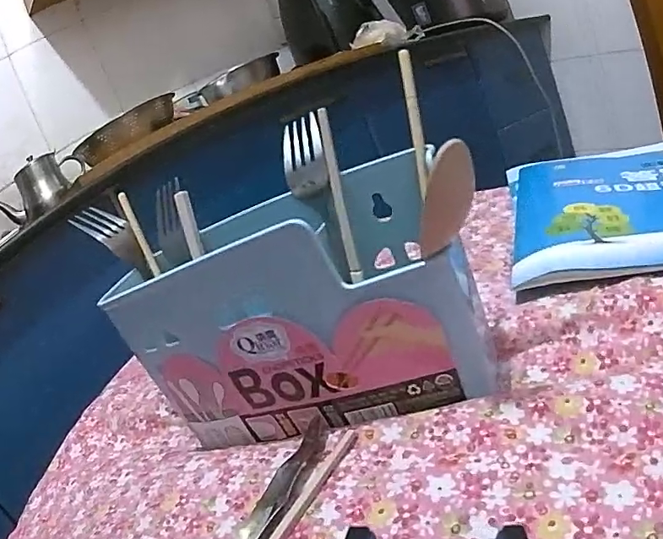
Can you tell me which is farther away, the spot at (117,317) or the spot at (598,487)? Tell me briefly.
The spot at (117,317).

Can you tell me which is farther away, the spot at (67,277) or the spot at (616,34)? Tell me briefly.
The spot at (616,34).

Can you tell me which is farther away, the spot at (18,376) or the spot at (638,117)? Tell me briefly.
The spot at (638,117).

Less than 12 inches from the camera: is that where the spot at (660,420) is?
Yes.

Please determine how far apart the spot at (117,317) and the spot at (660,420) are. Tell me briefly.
Around 10.7 inches.

